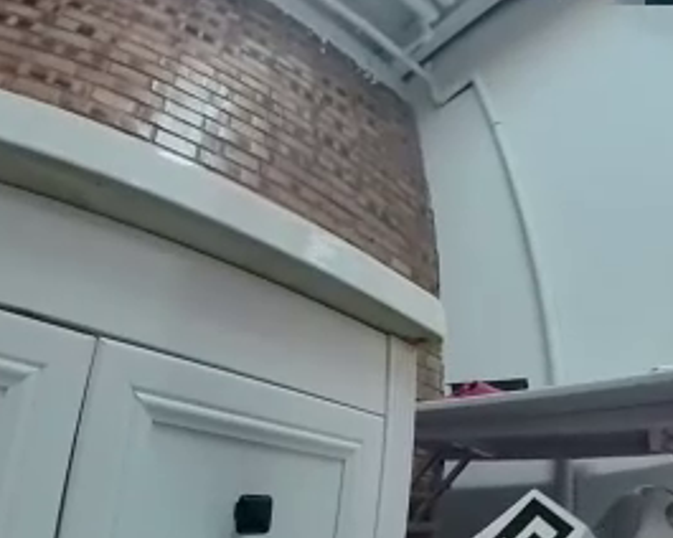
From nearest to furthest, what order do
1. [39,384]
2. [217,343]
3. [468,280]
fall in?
[39,384], [217,343], [468,280]

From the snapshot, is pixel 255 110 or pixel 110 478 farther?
pixel 255 110

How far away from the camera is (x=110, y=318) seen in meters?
0.233

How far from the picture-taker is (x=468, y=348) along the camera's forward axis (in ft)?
4.954

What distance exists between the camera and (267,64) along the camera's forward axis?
1.490m

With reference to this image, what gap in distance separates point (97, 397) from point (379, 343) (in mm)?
296

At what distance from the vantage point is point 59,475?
0.539 feet

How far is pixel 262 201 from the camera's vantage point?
0.328 metres

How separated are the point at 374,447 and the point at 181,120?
1.017 m

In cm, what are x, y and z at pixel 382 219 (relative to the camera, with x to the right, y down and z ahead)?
(17.3, -18.8, 157.6)

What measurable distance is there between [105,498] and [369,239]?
132.8cm

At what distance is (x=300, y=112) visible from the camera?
58.47 inches

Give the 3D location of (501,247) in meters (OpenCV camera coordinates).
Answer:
(0.655, -0.105, 1.633)

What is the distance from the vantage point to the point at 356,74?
2006 millimetres

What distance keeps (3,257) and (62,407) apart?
0.370ft

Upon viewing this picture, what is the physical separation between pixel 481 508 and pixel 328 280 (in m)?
1.119

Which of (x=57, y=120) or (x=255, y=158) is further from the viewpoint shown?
(x=255, y=158)

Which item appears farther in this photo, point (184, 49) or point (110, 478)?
point (184, 49)

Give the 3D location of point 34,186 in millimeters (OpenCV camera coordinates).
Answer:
(-207, -76, 230)

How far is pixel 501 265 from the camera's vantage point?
1.593 metres

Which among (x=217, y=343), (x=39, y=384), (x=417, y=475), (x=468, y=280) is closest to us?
(x=39, y=384)

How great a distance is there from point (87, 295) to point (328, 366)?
222 mm

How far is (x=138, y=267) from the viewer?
0.265 m
